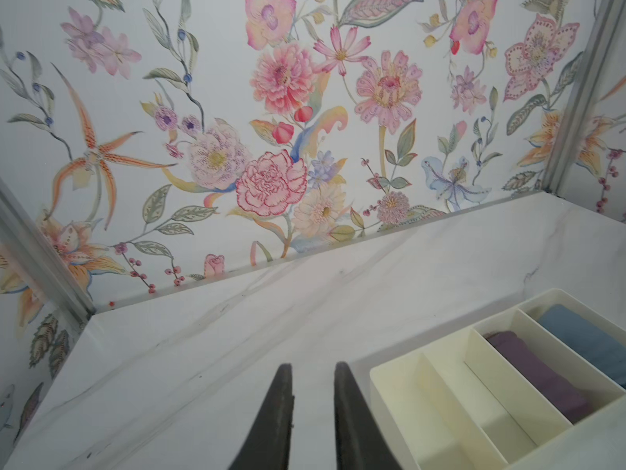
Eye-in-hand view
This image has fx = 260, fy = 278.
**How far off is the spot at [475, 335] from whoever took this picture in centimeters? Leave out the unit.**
32.4

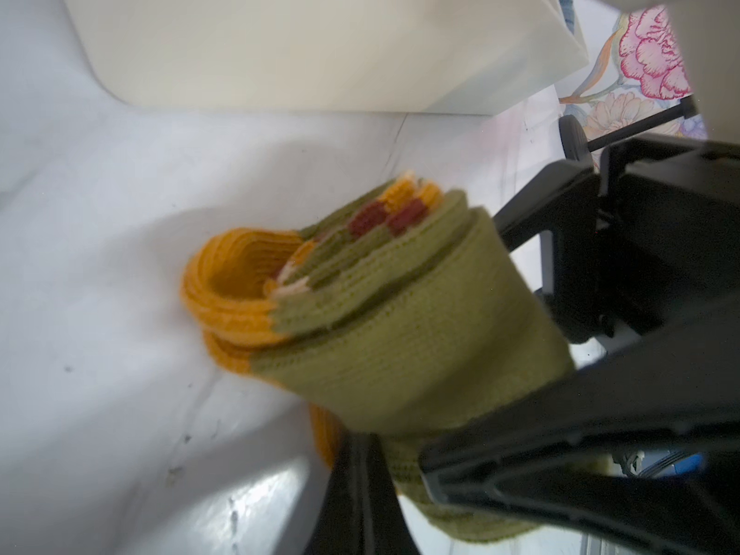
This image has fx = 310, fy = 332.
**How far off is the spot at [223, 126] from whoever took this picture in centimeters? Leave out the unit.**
8.7

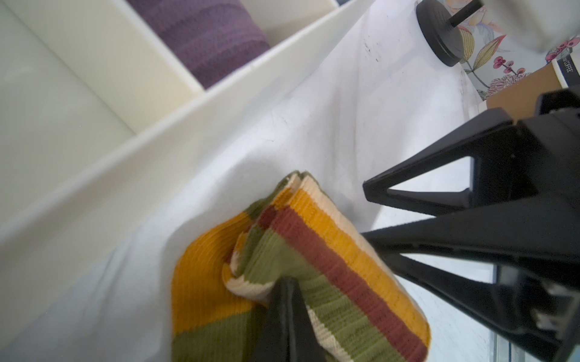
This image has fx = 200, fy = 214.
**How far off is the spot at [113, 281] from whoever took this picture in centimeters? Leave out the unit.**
7.8

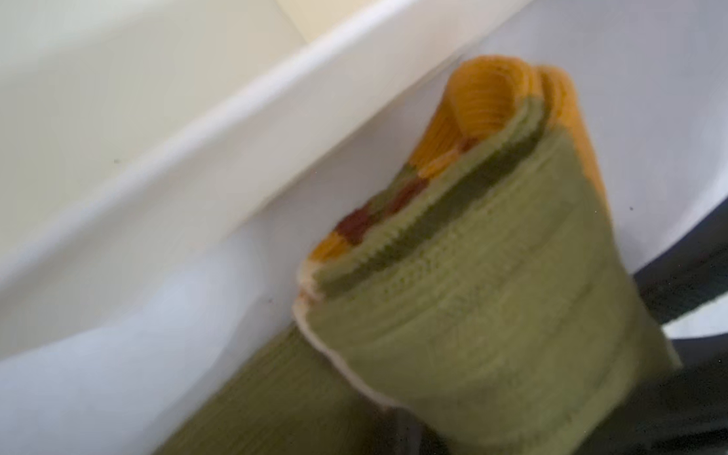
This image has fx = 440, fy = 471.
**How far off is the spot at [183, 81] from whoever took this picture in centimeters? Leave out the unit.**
10.0

